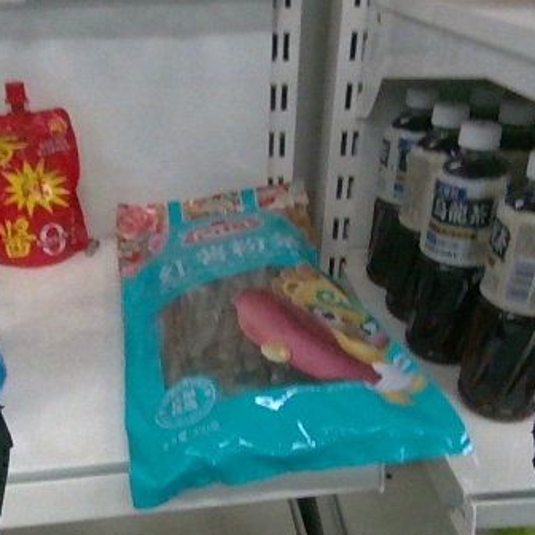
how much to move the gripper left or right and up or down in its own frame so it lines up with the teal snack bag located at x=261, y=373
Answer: right 1.1 in, then down 7.3 in
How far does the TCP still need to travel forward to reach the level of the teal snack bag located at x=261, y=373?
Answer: 10.0 in
